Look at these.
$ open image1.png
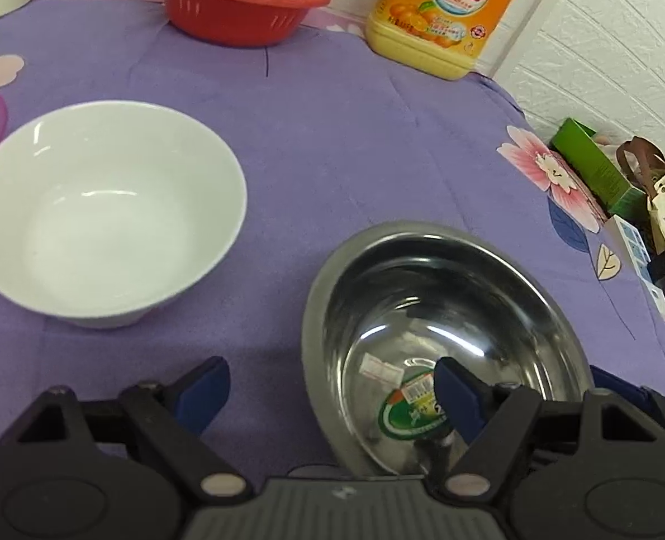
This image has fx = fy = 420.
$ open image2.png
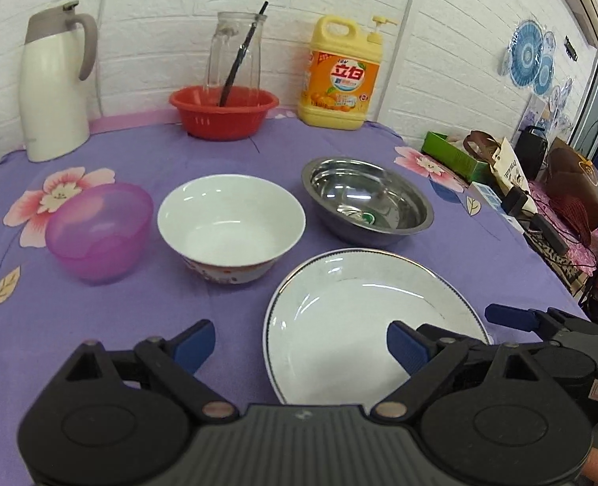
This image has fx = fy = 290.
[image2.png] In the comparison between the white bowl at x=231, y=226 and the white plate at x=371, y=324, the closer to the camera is the white plate.
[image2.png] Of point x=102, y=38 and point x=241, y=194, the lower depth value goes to point x=241, y=194.
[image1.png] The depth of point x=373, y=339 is 0.18 m.
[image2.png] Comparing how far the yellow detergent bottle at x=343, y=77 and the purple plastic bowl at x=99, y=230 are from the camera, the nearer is the purple plastic bowl.
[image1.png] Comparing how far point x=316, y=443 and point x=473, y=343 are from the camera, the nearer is point x=316, y=443.
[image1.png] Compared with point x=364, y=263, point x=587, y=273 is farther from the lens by 0.14 m.
